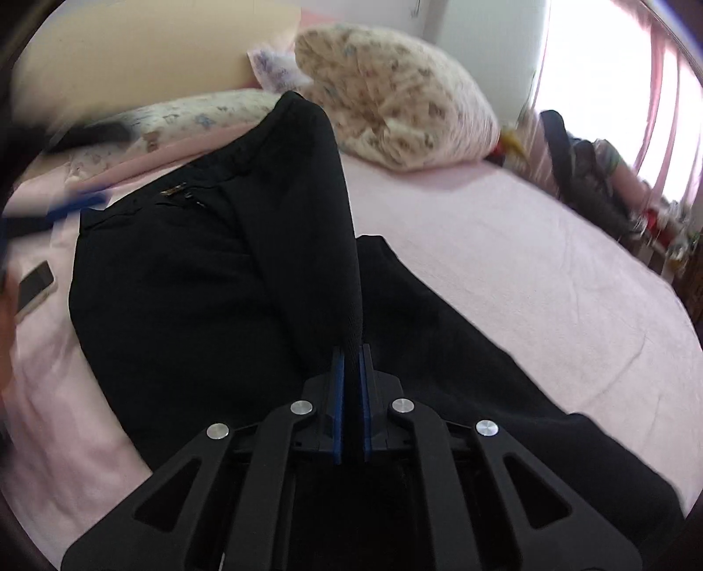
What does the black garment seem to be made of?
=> It seems to be made of woven fabric.
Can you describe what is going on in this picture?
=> A gripper with dark jaws is holding up part of a black garment that looks like a pair of pants, lying on a bed with a pale pink sheet. Floral bedding sits toward the back of the bed, and a bright window with pink curtains is at the upper right. A blurry second gripper-like object and part of a hand are at the left edge.
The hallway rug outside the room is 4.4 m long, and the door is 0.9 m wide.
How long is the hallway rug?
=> The hallway rug is 4.4 m long.
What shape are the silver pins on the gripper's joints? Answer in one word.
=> Round
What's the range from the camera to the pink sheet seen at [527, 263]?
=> 350 mm
